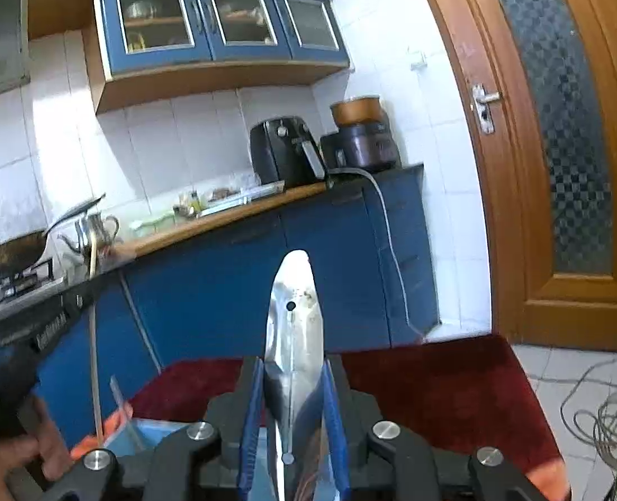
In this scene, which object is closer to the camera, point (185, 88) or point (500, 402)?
point (500, 402)

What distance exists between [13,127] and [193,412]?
1.203 meters

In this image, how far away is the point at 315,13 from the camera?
1.332 m

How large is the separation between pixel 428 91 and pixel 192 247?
3.702ft

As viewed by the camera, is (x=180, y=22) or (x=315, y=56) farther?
(x=315, y=56)

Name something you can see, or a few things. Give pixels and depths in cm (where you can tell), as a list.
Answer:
- light blue utensil box [153,437]
- shiny metal utensil handle [292,338]: 12.3 cm
- pale straw-like stick [124,409]: 24.8 cm

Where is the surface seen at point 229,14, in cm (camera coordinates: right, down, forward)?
(-28.2, -90.2, 106.2)

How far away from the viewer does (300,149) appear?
1.221 meters

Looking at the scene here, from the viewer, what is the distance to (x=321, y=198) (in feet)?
3.548

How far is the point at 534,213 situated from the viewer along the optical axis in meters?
1.058

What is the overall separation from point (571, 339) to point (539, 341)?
0.148 metres

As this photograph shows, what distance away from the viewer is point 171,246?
772 millimetres

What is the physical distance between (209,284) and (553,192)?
117.2 centimetres

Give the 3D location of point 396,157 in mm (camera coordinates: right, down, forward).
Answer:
(382, -408, 1432)

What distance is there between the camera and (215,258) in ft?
2.791

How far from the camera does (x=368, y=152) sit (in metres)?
1.348

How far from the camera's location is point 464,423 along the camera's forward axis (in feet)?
0.956

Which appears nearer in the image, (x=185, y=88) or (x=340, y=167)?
(x=185, y=88)
